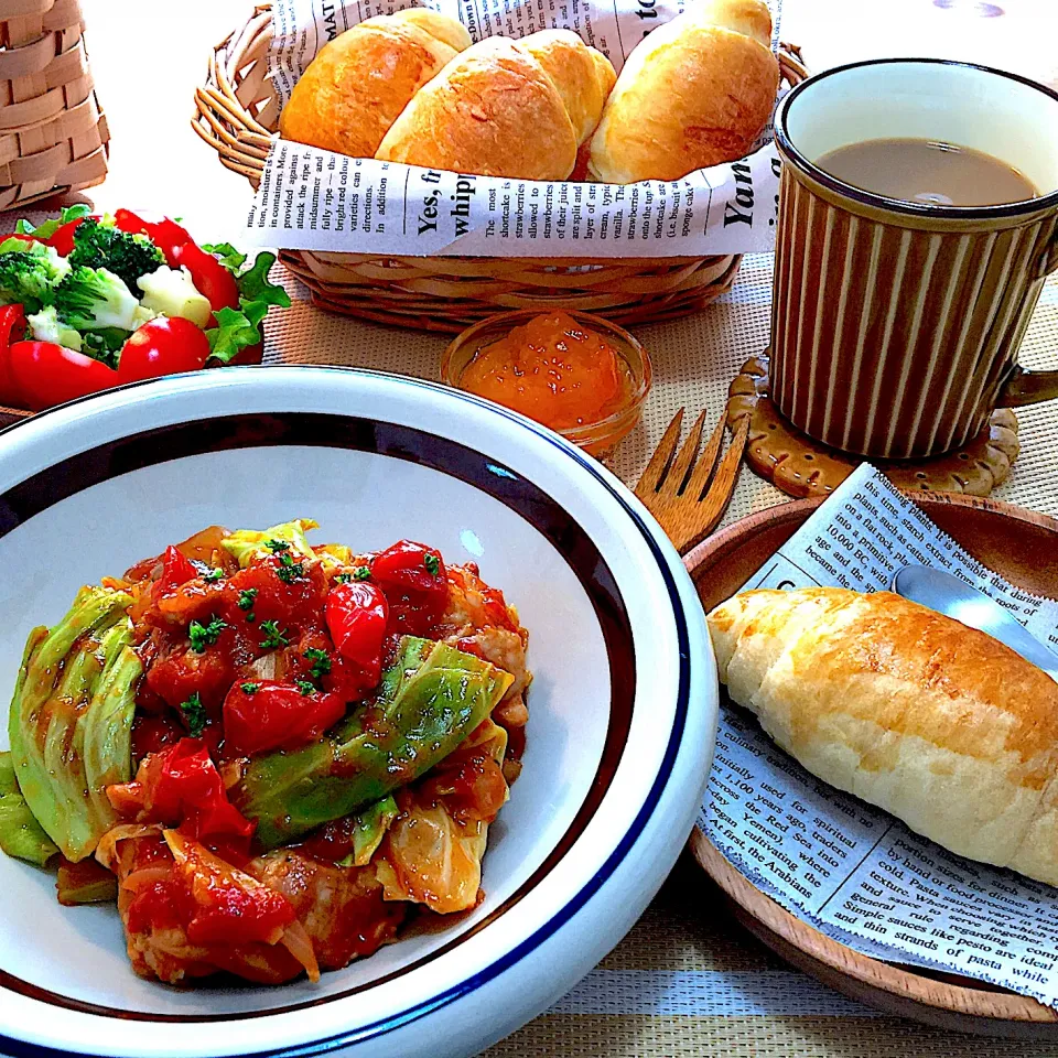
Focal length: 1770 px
Pick the nearer of the cabbage wedge located at (76, 720) and the wooden fork located at (691, 481). Answer in a sentence.
Out of the cabbage wedge located at (76, 720) and the wooden fork located at (691, 481), closest to the camera is the cabbage wedge.
Judging from the image, how far is the biscuit-shaped coaster located at (835, 465) from the wooden fork located at (691, 481)? Answer in a sentence.
The wooden fork located at (691, 481) lies at a distance from the biscuit-shaped coaster located at (835, 465) of about 0.051 m.
Next, the distance between the glass dish of marmalade located at (556, 373) and the cabbage wedge located at (76, 720). Answer in a sentence.
Going straight from the glass dish of marmalade located at (556, 373) to the cabbage wedge located at (76, 720) covers 0.230 m.
How far do you reckon the spot at (641, 539) is from the spot at (999, 435)? Answer in a sentence.
As the crow flies, the spot at (641, 539) to the spot at (999, 435) is 0.193 m.
In this photo, does the biscuit-shaped coaster located at (835, 465) lie less than 1 m from the point the shot was taken from?
Yes.
